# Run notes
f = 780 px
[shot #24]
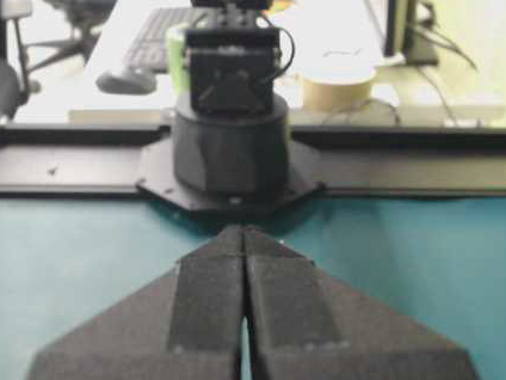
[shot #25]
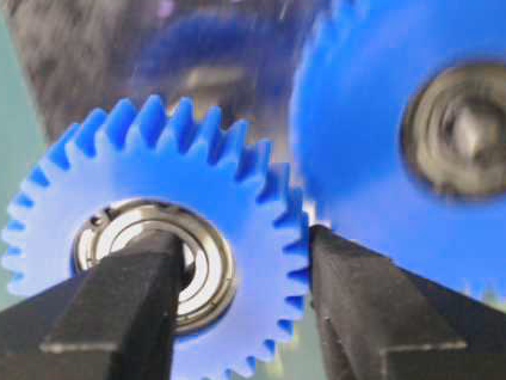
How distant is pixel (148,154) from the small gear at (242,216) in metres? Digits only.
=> 0.024
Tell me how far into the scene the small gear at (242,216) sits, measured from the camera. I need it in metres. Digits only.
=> 0.164
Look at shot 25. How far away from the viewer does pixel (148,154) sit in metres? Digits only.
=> 0.162
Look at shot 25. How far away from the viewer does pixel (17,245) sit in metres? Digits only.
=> 0.170
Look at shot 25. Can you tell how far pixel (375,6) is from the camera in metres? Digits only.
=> 0.162
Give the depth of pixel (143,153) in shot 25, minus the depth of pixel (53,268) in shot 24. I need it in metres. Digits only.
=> -0.526
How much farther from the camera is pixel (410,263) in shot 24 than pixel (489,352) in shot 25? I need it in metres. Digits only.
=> 0.586
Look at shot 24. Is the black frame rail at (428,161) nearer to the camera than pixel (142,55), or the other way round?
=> black frame rail at (428,161)
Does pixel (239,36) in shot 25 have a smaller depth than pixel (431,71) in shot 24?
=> Yes
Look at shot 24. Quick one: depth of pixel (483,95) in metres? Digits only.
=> 1.146
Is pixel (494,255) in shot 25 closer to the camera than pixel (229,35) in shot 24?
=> Yes
